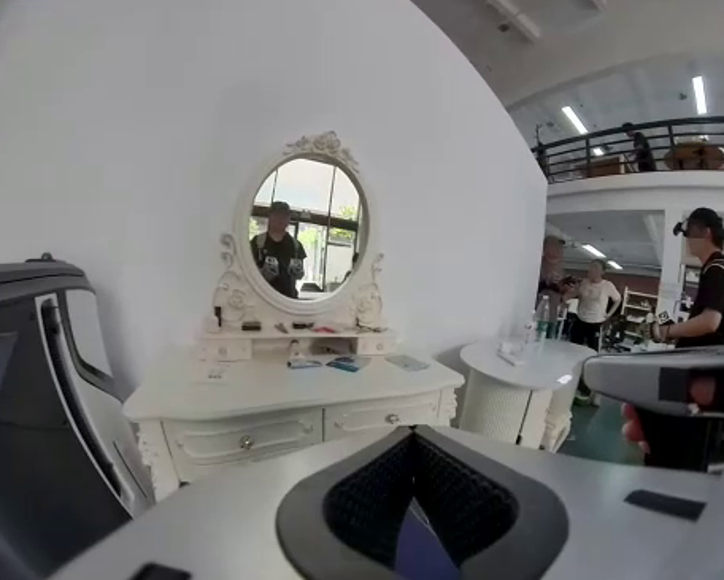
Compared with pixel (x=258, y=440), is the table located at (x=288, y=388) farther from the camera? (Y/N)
Y

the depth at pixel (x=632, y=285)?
3750 mm

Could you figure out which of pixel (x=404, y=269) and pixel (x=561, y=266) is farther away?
Pixel (x=561, y=266)

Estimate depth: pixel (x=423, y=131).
1061 mm

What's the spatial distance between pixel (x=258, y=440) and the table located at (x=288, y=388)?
156 mm

